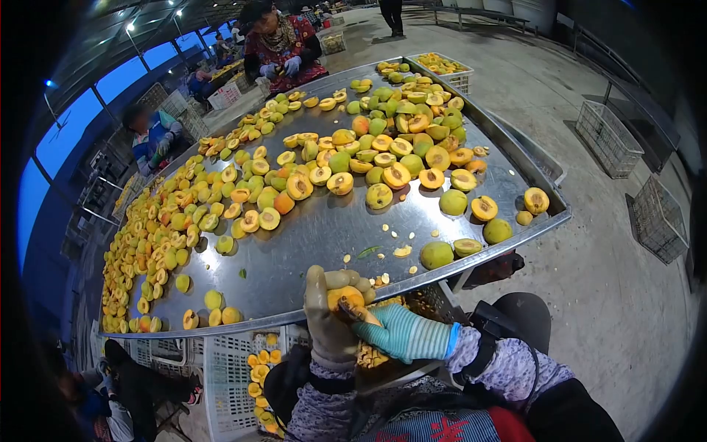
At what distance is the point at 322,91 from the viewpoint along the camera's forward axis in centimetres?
99.4

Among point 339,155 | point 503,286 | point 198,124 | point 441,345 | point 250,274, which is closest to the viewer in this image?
point 441,345

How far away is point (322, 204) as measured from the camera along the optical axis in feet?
1.864

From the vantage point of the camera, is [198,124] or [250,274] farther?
[198,124]

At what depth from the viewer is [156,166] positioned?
43.81 inches

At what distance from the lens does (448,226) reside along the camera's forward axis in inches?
18.30

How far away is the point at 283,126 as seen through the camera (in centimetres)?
90.6

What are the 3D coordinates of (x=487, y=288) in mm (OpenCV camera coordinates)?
(471, 229, 752)

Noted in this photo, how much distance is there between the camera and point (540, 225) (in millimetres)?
355

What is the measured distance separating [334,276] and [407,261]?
0.670 feet

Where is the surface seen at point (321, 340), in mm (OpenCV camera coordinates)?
(-56, 148, 269)

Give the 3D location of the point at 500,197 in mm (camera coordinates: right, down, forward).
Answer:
(330, -75, 474)

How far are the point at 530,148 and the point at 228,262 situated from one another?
1183mm

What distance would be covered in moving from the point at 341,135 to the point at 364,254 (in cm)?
34.8

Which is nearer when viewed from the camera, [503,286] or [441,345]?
[441,345]

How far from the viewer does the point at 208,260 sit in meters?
0.565

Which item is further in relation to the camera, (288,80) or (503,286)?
(288,80)

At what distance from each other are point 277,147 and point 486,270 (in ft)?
2.755

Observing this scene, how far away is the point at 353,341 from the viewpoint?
29.0 centimetres

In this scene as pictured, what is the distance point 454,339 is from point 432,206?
323mm

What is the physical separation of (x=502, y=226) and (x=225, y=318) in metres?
0.653

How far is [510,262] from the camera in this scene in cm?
56.9

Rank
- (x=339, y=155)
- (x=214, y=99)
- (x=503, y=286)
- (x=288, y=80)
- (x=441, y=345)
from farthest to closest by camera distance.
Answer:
1. (x=214, y=99)
2. (x=288, y=80)
3. (x=503, y=286)
4. (x=339, y=155)
5. (x=441, y=345)
